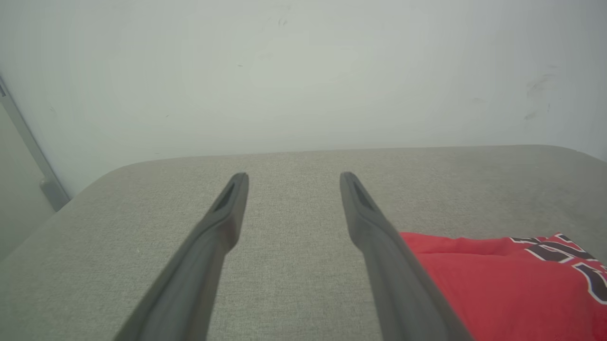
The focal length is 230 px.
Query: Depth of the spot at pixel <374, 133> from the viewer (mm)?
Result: 683 mm.
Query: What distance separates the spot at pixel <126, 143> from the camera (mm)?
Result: 666 mm.
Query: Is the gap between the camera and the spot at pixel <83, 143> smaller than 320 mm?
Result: No.
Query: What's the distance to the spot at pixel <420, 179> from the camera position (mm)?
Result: 392 mm.
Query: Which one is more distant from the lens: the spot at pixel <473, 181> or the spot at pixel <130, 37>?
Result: The spot at pixel <130, 37>.
